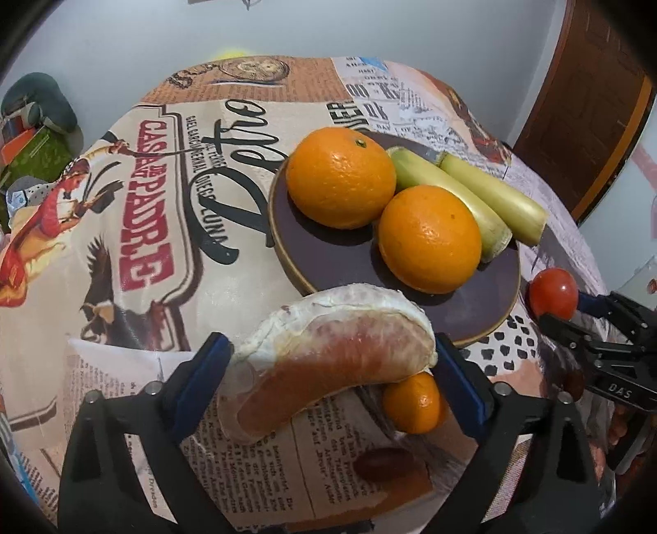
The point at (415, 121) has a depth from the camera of 294 mm.
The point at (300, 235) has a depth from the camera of 145 mm.
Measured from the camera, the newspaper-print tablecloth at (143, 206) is 156 mm away.
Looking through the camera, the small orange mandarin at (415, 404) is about 90 mm away.
